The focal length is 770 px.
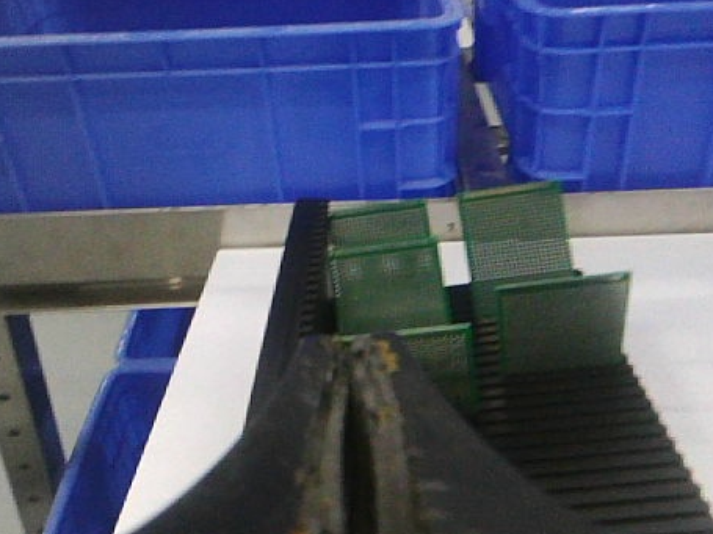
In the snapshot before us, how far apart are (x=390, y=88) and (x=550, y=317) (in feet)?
0.770

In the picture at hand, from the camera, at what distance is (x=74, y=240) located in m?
0.590

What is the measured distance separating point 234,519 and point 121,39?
0.501 m

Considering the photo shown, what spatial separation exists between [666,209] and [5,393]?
2.109ft

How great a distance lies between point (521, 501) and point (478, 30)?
2.356ft

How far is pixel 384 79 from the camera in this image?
53.5 centimetres

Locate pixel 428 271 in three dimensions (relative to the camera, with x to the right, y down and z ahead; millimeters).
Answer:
(38, 2, 402)

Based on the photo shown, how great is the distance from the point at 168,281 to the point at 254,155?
13.1 centimetres

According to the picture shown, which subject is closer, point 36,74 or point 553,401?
point 553,401

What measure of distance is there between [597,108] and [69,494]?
61.9 centimetres

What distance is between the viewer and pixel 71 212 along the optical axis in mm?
583

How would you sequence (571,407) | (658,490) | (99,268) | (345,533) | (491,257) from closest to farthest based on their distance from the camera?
(345,533) < (658,490) < (571,407) < (491,257) < (99,268)

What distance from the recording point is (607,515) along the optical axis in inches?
12.62

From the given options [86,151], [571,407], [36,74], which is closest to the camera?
[571,407]

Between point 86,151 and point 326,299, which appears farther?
point 86,151

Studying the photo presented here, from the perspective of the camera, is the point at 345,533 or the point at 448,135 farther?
the point at 448,135

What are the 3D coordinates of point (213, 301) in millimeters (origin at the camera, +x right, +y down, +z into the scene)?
(-98, 24, 532)

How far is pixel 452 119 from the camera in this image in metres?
0.576

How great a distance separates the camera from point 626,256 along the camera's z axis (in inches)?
22.50

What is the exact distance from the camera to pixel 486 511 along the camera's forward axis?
0.070 meters

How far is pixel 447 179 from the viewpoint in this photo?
596mm

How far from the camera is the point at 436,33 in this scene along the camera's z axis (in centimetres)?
51.5

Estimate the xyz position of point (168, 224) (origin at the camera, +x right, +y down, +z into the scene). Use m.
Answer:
(-0.144, -0.032, 0.586)
